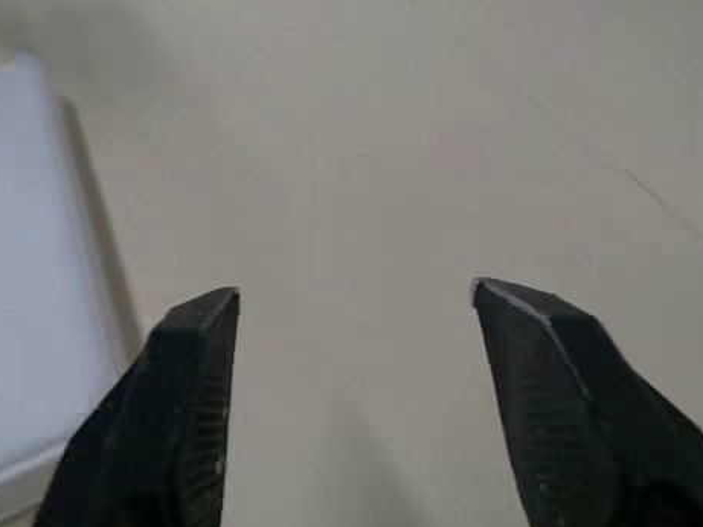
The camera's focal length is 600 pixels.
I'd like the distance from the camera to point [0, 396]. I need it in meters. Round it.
0.17 meters
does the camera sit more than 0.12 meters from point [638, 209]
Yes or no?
yes
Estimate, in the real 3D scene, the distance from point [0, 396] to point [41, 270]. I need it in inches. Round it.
2 inches
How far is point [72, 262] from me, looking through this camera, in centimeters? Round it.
21 centimeters
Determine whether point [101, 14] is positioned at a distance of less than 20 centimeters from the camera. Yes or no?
no
